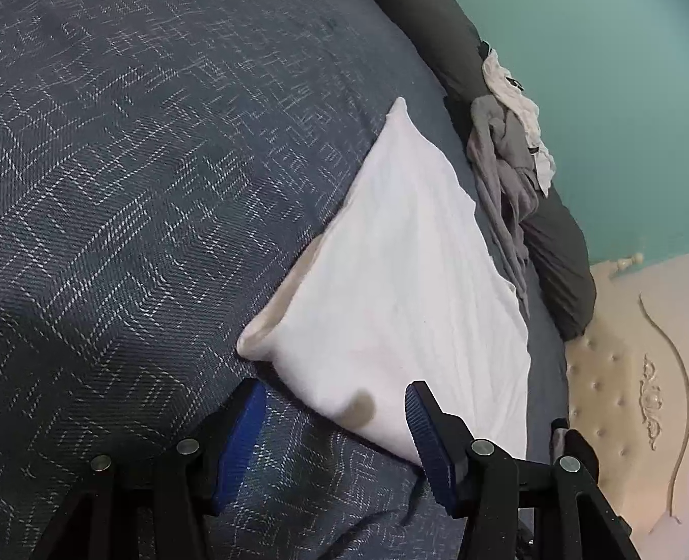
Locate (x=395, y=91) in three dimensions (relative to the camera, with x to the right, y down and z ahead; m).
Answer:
(0.062, -0.223, 0.321)

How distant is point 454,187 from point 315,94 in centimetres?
20.8

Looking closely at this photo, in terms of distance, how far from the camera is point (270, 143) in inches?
5.57

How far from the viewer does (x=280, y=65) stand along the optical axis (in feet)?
0.53

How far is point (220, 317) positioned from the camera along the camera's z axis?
0.350 feet

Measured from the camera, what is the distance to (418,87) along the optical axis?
42.2 cm

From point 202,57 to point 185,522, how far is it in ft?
0.58

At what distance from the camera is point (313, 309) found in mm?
134

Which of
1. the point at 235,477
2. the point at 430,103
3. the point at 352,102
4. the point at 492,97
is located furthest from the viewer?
the point at 492,97

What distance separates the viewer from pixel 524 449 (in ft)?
1.25

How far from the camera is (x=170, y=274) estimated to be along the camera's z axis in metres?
0.09

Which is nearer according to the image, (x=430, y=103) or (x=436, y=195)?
(x=436, y=195)

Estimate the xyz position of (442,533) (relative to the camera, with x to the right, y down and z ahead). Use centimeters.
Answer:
(7.7, 19.1, 17.2)

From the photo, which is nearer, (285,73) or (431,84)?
(285,73)

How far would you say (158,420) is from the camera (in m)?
0.08

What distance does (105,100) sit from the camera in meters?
0.07

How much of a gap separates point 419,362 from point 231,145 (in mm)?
160

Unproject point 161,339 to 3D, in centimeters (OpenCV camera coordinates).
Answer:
(-5.9, 1.8, 8.7)

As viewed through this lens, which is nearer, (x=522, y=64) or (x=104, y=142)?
(x=104, y=142)

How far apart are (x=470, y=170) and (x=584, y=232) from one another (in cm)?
93.1

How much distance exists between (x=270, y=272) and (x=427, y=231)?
0.487ft

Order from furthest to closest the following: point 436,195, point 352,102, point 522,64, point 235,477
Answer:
point 522,64 > point 436,195 > point 352,102 > point 235,477

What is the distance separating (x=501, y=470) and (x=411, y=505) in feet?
0.44
